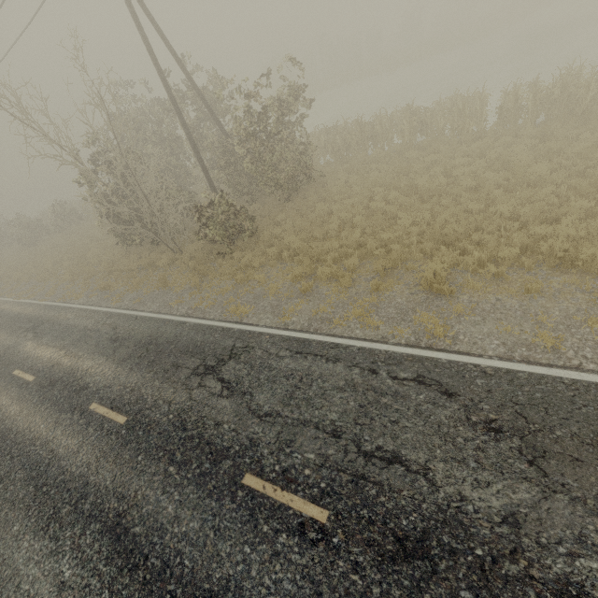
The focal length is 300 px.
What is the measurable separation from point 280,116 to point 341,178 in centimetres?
404

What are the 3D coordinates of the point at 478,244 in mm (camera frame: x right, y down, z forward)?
(5470, -1662, 9094)

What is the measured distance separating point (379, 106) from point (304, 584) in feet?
105

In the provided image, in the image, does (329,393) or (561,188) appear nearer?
(329,393)

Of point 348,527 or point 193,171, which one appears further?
point 193,171

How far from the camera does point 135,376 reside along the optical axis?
29.8 feet

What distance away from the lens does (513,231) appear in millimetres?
8938

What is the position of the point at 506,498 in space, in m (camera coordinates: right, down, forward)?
(3.00, 2.88, 4.32)

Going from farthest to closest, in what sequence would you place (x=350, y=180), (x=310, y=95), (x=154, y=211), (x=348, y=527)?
(x=310, y=95)
(x=350, y=180)
(x=154, y=211)
(x=348, y=527)

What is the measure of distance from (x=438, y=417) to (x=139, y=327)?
408 inches

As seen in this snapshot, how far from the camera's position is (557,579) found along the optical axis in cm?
363

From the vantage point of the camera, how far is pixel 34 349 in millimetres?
12500

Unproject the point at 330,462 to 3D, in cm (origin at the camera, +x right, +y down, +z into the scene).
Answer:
(57, 298, 546)

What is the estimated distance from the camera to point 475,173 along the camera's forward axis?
1198 centimetres

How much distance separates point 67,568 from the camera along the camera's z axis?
564 cm

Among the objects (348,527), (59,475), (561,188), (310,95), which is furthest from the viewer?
(310,95)

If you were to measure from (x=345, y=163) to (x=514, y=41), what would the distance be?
25.8 meters

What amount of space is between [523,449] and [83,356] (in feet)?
42.4

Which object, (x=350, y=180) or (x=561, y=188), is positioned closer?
(x=561, y=188)

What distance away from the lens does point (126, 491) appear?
6.35m

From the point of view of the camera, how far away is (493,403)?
5359mm

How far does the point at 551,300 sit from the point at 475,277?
1.71 metres
